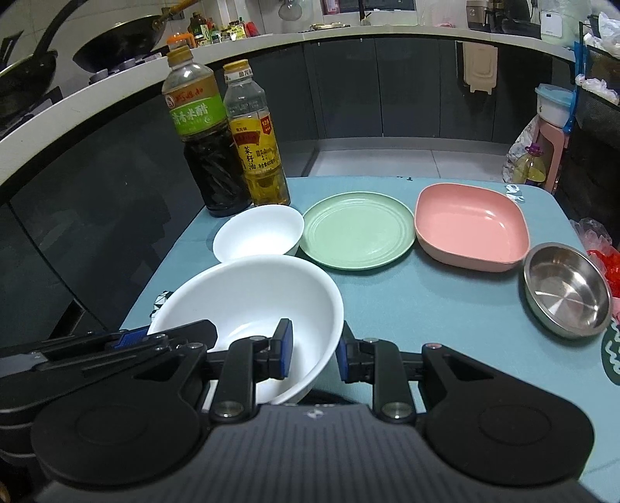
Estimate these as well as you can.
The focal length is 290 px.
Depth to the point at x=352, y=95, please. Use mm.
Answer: 1467 mm.
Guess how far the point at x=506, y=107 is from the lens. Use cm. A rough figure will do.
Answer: 122 cm.
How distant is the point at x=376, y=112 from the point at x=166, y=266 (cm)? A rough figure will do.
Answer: 154 cm.
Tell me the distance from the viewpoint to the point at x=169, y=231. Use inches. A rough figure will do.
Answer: 22 in.
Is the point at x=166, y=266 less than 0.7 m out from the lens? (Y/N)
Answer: Y.
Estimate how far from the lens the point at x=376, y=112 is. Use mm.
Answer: 1509 mm.
